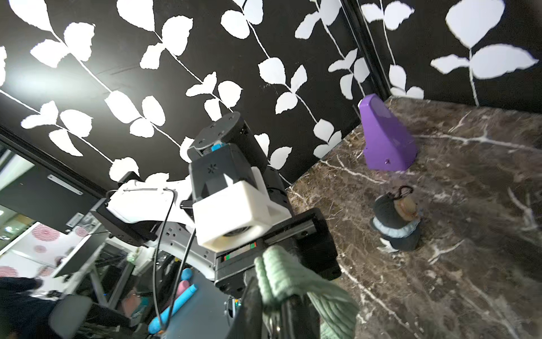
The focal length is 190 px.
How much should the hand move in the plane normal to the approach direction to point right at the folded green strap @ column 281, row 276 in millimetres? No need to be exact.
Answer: right 5 / up 13
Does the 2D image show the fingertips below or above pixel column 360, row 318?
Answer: above
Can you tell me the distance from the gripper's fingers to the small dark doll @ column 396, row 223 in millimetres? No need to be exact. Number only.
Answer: 355
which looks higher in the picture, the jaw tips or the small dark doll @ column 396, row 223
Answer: the small dark doll @ column 396, row 223
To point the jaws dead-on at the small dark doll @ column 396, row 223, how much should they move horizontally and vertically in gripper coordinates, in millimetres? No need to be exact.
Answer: right 237 / down 147
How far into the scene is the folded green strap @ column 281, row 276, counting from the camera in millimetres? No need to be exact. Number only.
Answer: 83
